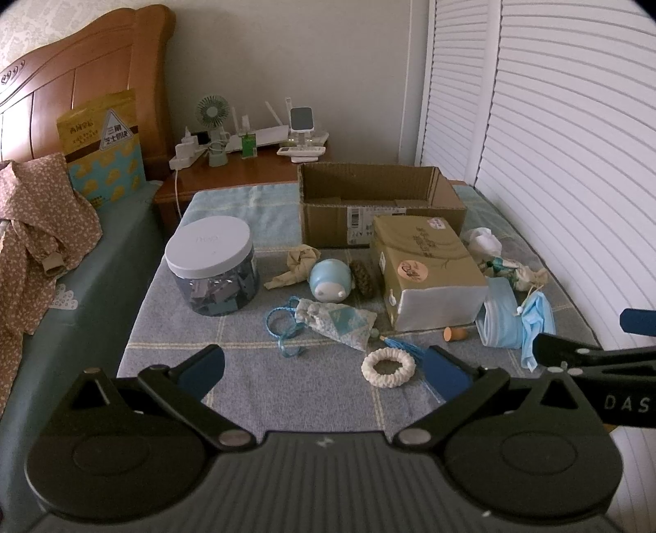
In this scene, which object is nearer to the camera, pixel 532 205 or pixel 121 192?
pixel 532 205

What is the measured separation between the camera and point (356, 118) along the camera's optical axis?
3.190 feet

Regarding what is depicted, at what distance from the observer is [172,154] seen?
834 millimetres

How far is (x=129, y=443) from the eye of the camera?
0.05 m

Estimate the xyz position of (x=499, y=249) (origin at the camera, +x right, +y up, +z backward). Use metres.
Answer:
(0.228, 0.035, -0.354)

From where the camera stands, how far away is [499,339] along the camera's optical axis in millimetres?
268

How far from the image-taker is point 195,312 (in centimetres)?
32.2

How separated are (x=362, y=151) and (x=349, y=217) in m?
0.79

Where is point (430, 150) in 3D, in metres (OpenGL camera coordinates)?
(0.349, 0.414, -0.910)

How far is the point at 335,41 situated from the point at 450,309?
3.110 feet

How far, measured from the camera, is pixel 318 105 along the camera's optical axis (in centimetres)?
93.3

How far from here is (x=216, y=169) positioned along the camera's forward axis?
2.568 ft

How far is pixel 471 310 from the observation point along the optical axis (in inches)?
11.36

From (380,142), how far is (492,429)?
1.12 m

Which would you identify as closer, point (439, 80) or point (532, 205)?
point (532, 205)

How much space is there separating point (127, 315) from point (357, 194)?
0.56m

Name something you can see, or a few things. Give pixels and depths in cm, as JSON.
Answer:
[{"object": "jar", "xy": [213, 267], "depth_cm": 28.0}, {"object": "patterned sachet", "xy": [336, 323], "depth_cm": 28.8}, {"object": "white scrunchie", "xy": [388, 367], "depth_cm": 27.1}]

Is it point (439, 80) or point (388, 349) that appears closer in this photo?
point (388, 349)
